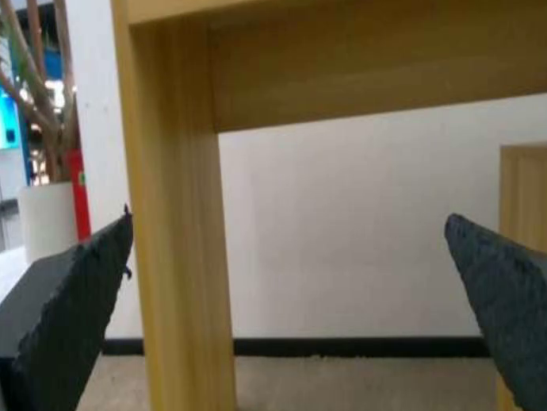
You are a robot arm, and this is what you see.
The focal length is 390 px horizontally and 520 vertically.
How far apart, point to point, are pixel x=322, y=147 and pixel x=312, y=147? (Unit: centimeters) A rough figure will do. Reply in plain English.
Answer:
The distance is about 3 cm.
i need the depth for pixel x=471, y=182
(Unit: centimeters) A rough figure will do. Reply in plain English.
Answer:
Estimated at 106 cm.
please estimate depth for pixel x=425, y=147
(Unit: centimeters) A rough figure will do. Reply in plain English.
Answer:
108 cm.
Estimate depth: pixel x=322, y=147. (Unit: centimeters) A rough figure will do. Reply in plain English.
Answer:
About 114 cm from the camera.
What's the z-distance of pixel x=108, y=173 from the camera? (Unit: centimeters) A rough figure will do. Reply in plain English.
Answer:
128 cm, roughly.
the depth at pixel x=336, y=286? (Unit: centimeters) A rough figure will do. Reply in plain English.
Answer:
117 cm, roughly.
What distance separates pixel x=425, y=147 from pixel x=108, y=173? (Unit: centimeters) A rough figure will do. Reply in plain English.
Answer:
Roughly 100 cm in a straight line.
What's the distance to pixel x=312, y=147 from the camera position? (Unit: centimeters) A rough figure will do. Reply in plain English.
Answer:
It's about 115 cm away.
